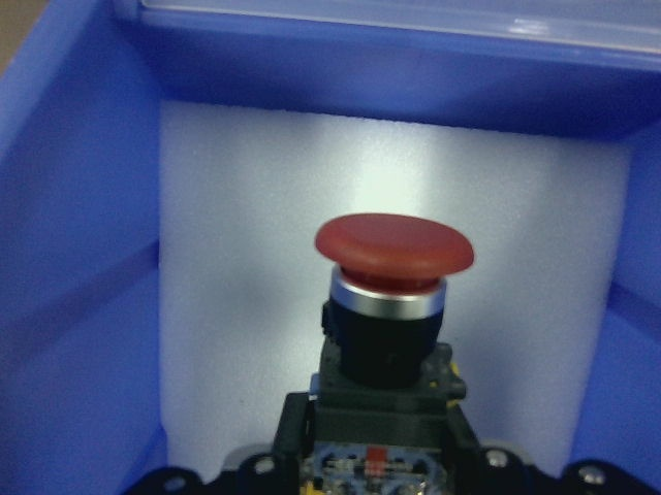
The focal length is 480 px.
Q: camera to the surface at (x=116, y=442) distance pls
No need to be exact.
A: It's about 16cm away.
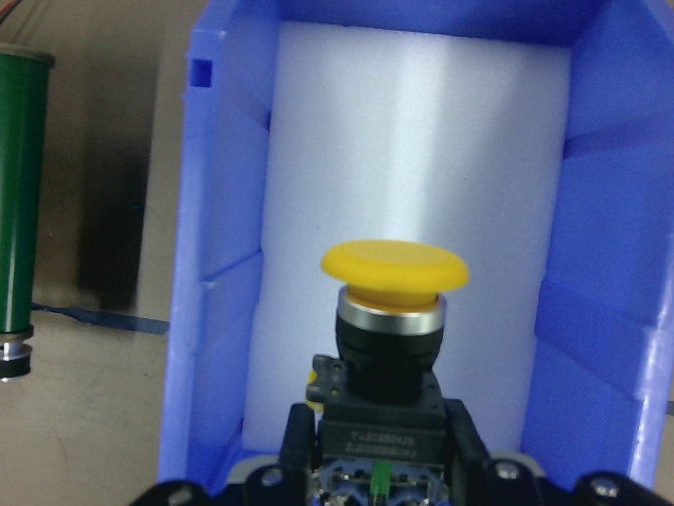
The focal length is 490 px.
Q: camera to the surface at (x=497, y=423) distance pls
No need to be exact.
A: It's about 30cm away.
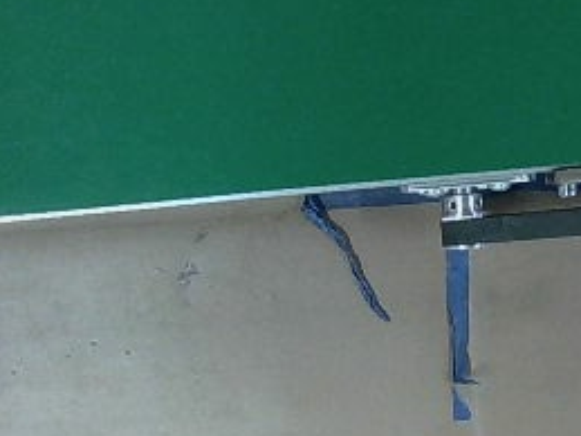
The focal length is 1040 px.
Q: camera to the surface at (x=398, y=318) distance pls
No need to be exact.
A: It's about 45cm away.
